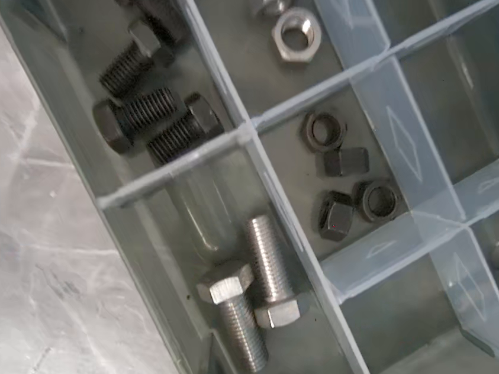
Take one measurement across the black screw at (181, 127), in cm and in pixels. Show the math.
True size ≈ 3.3 cm
Opposite edges: (148, 146), (212, 110)
Apparent size = √((212 − 148)² + (146 − 110)²) = 73 px
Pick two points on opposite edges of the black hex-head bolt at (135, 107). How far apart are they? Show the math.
True size ≈ 3.0 cm
Opposite edges: (102, 136), (156, 90)
Apparent size = √((156 − 102)² + (136 − 90)²) = 71 px
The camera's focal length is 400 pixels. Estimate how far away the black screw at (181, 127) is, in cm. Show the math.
Depth = focal length × true size / apparent size = 400 × 3.3 / 73 = 18.1 cm
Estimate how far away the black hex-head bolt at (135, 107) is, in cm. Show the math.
Depth = focal length × true size / apparent size = 400 × 3.0 / 71 = 16.9 cm
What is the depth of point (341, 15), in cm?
18.1
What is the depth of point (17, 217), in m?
0.192
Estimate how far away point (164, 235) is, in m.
0.199
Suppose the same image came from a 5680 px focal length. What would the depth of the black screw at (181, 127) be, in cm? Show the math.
Depth = focal length × true size / apparent size = 5680 × 3.3 / 73 = 256.8 cm
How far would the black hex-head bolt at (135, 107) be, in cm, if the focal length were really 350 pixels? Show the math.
Depth = focal length × true size / apparent size = 350 × 3.0 / 71 = 14.8 cm
